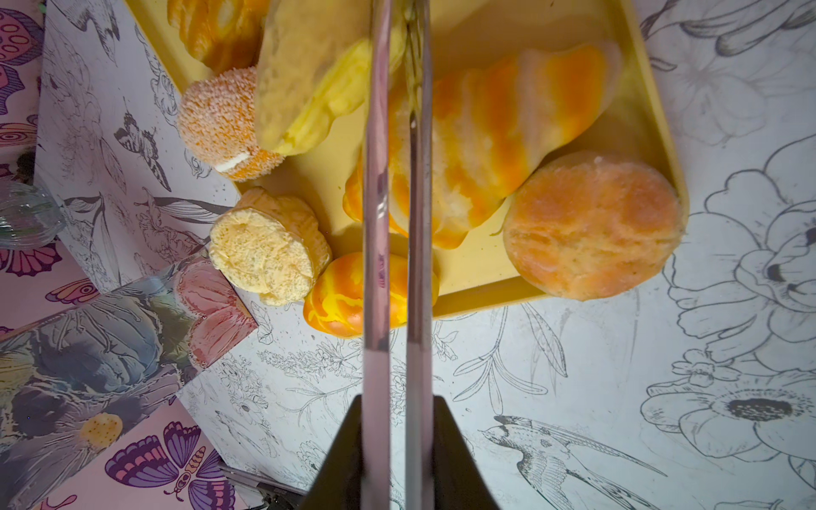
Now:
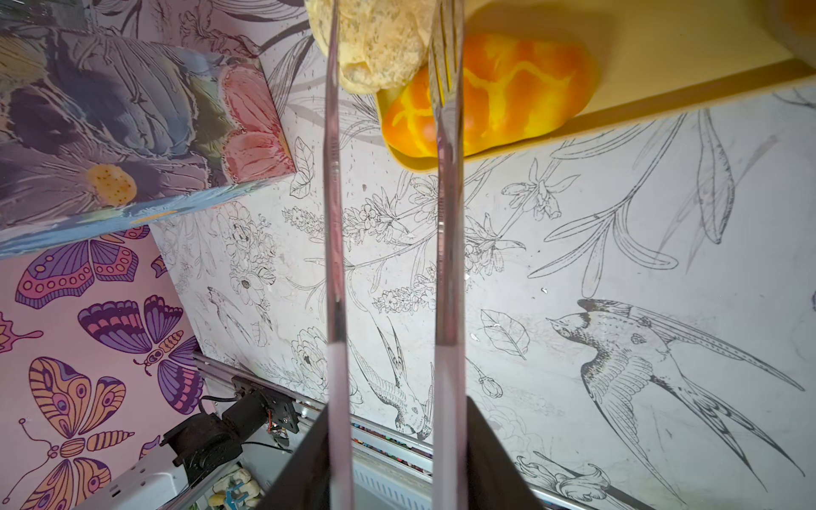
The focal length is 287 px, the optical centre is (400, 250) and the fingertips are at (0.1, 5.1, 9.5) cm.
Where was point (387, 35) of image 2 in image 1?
[280, 279]
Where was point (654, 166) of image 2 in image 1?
[504, 326]
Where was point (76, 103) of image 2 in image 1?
[61, 379]
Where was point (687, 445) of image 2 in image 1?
out of view
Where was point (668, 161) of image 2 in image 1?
[511, 323]
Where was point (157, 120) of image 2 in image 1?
[128, 355]
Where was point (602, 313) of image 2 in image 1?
[513, 425]
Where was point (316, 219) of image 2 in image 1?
[285, 359]
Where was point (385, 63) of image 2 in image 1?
[285, 294]
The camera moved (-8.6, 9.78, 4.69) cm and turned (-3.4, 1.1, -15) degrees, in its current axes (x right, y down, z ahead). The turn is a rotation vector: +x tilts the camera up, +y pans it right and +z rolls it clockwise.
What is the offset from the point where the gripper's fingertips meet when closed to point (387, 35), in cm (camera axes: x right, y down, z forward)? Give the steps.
Same point in image 1: (280, 279)
Lens distortion: small, but non-square pixels can throw off triangulation
Estimated depth ≈ 16.5 cm
Right of the camera ≈ -0.8 cm
Down from the camera ≈ -11.5 cm
Offset = (right, down, depth) - fingertips = (-0.8, -11.5, 16.5) - (0.1, 5.1, 9.5) = (-0.9, -16.6, 7.0) cm
Would the fingertips close on that exact spot? no
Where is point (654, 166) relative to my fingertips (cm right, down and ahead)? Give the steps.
Same point in image 1: (504, 326)
Lens distortion: small
Without the rotation = (504, 326) rotated by (3.4, -1.1, 15) degrees = (476, 331)
Disparity in x = 476 - 654 = -178 px
Pixels from centre = 476 - 400 = 76 px
Depth = (focal length × move right - pixels from centre × move ahead) / disparity = (287 × (-8.6) - 76 × 4.69) / (-178) = (-2468.2 - 356.44) / (-178) = -2824.64 / (-178) = 15.9 cm
Right of the camera ≈ 14.1 cm
Down from the camera ≈ -4.3 cm
Offset = (right, down, depth) - fingertips = (14.1, -4.3, 15.9) - (0.1, 5.1, 9.5) = (14.0, -9.4, 6.4) cm
Would the fingertips close on that exact spot? no
